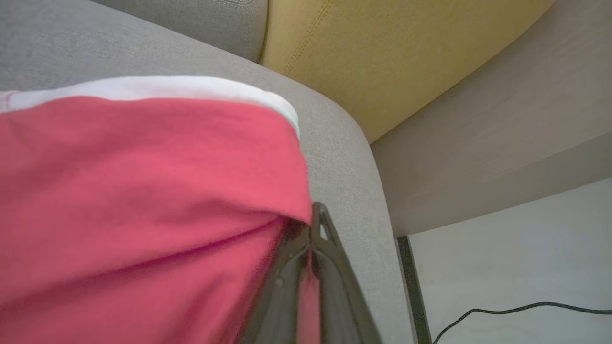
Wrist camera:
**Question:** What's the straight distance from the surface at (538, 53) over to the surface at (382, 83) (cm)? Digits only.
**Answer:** 23.3

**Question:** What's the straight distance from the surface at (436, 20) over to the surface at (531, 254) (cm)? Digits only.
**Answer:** 54.5

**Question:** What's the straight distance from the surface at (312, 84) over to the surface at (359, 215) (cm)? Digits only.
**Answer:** 24.4

